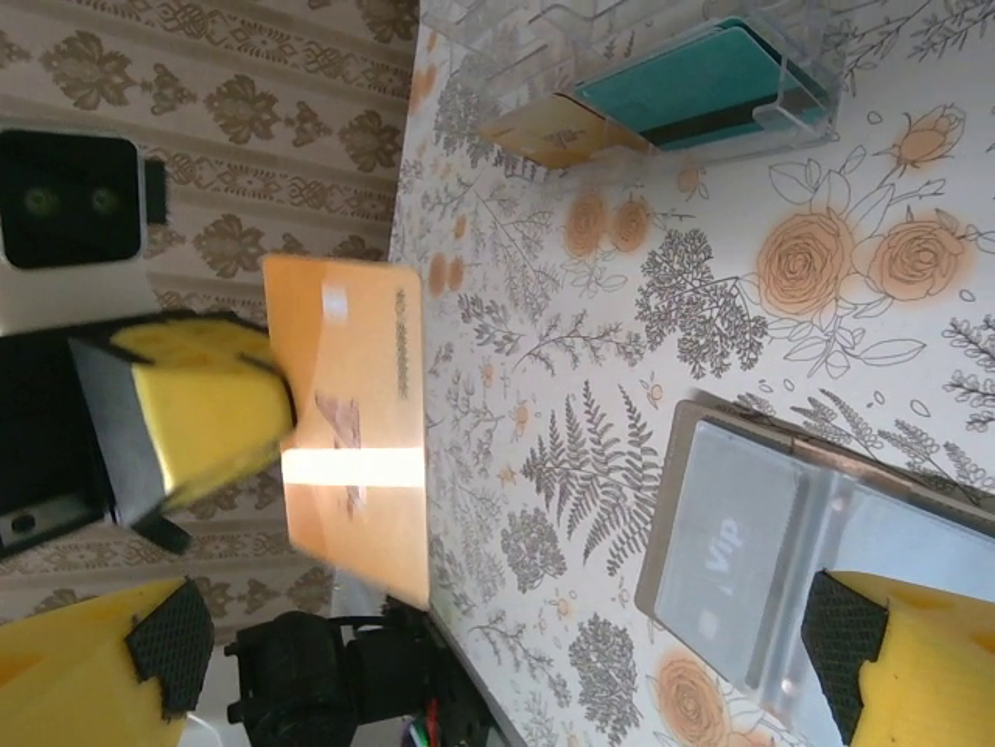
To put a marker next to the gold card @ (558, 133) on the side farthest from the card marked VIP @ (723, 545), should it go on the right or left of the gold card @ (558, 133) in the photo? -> left
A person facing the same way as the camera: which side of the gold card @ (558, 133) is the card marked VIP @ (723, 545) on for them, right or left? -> right
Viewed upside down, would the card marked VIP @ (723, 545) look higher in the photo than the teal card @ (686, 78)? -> yes
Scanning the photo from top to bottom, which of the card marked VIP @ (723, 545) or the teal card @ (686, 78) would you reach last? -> the card marked VIP
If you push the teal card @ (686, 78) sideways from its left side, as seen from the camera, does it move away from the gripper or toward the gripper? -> away from the gripper
